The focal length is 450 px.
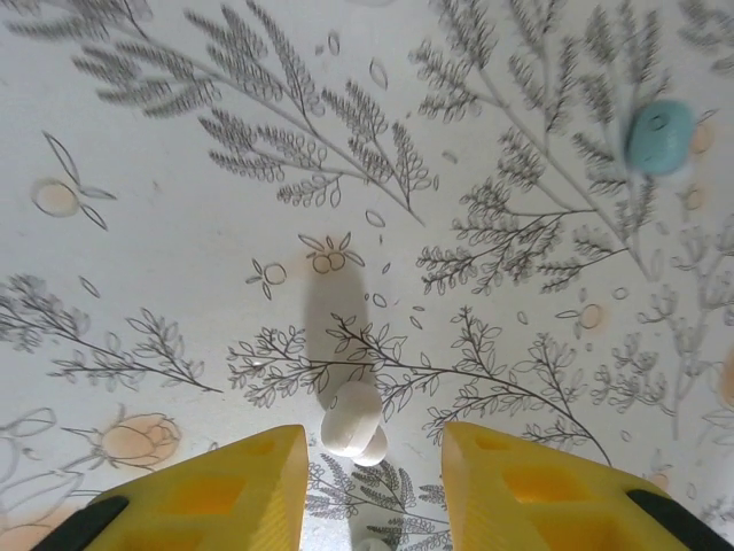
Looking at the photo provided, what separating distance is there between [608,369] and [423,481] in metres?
0.079

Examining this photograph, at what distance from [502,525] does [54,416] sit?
4.37 inches

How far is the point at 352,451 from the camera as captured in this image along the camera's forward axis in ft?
0.412

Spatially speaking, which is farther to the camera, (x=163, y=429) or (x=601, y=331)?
(x=601, y=331)

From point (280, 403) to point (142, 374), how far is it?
3.7cm

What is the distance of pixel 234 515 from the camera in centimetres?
5.9

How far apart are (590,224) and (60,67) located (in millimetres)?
149

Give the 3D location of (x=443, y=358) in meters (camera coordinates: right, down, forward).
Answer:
(0.023, 0.026, 0.141)

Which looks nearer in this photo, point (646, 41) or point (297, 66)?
point (297, 66)

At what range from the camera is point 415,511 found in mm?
154

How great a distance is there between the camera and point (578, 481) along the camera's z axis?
0.218 ft

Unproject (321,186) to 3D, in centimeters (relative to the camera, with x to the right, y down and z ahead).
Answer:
(-1.3, -2.3, 11.7)

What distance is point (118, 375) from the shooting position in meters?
0.114

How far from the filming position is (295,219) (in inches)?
4.60

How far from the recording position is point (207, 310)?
116 millimetres

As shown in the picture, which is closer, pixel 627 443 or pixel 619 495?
pixel 619 495

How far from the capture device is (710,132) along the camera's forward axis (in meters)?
0.150

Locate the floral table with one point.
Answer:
(173,288)
